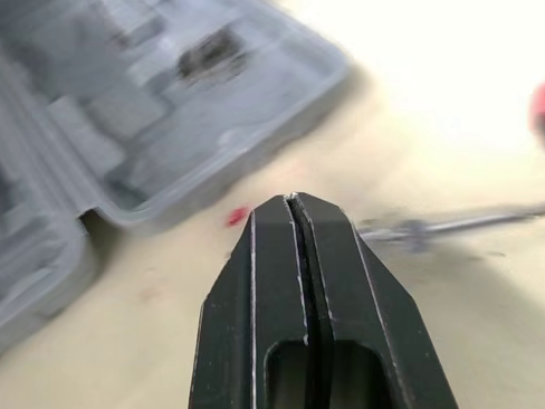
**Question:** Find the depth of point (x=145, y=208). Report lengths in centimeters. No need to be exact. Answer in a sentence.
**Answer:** Point (x=145, y=208) lies at roughly 15 centimeters from the camera.

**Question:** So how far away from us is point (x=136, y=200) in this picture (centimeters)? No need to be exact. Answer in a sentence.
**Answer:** The depth of point (x=136, y=200) is 17 centimeters.

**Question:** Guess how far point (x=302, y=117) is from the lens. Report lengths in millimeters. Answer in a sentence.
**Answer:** In camera coordinates, point (x=302, y=117) has a depth of 175 millimeters.

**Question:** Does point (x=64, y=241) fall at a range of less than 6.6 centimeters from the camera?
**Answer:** No.

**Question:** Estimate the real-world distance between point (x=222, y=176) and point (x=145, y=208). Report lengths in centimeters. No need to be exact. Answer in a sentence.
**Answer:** The real-world distance between point (x=222, y=176) and point (x=145, y=208) is approximately 3 centimeters.

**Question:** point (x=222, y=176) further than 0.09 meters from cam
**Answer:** Yes.

